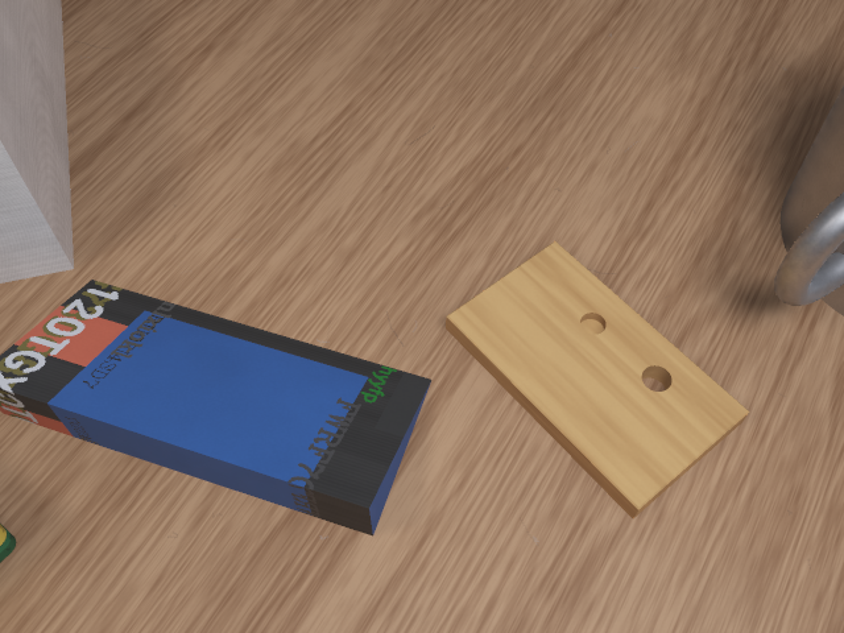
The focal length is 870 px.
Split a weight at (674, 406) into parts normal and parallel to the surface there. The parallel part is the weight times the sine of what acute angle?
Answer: Approximately 0 deg
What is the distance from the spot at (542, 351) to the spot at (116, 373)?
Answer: Approximately 5.2 inches
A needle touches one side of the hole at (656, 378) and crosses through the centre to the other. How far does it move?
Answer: Approximately 0.4 inches
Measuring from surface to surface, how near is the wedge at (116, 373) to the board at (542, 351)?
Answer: Approximately 0.6 inches
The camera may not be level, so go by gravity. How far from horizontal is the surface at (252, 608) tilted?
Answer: Approximately 0 deg
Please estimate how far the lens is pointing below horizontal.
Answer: Approximately 57 deg
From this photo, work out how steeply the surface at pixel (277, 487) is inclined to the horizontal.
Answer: Approximately 90 deg
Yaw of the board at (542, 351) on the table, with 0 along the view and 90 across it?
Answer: Approximately 39 deg
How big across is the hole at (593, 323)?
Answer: Approximately 0.3 inches
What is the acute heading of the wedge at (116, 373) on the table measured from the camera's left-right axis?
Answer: Approximately 19 deg
